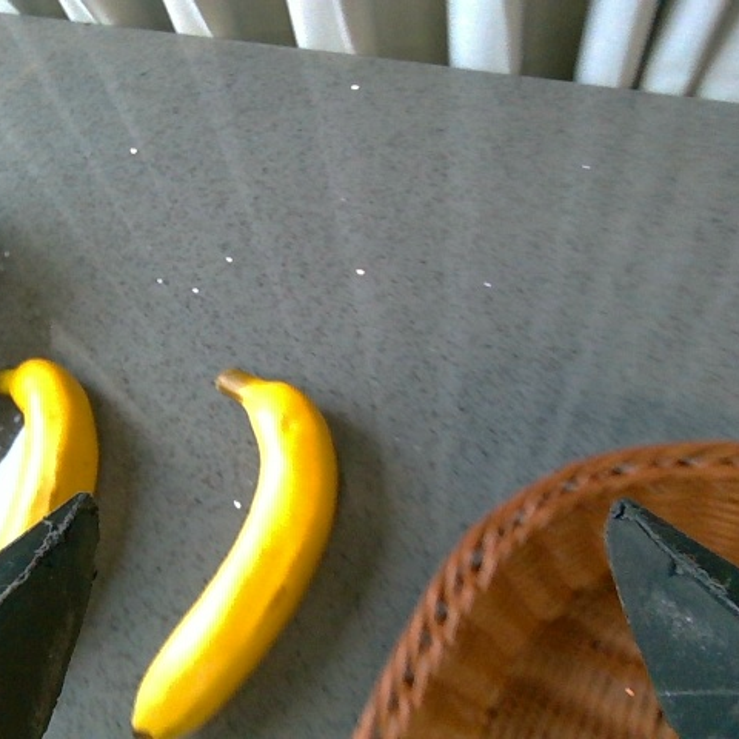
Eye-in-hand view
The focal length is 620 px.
Operator: Before approaching the wicker basket near (514, 647), how far must I move horizontally and vertically to be lined up (centimeters)? Reply in plain English.
Robot: 8.3 cm right and 16.3 cm down.
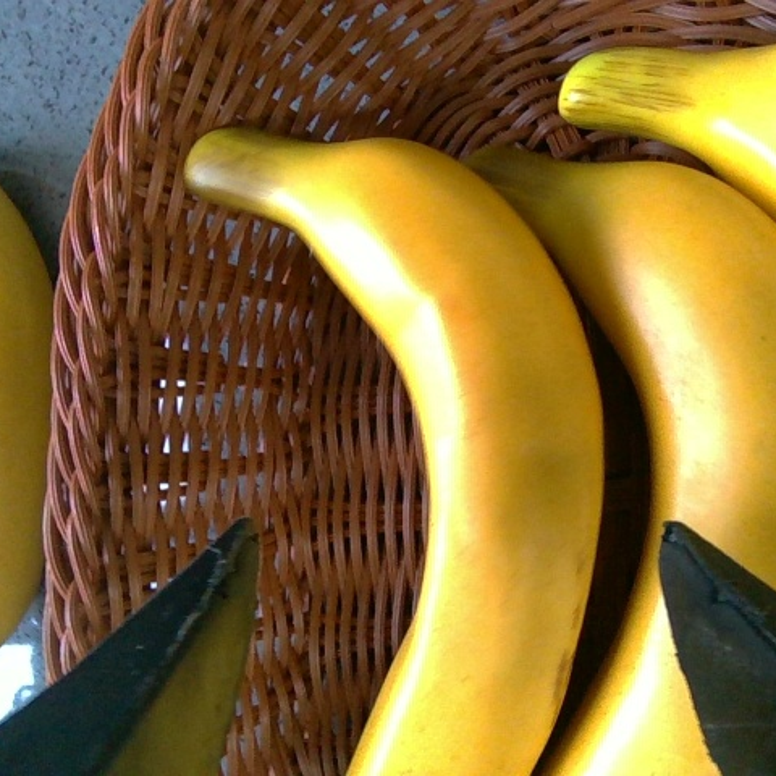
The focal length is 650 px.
Operator: Before approaching the banana near (425, 249), how far must I move horizontally and vertically to be lined up (centimeters)? Reply in plain English.
Robot: 0.4 cm left and 3.4 cm up.
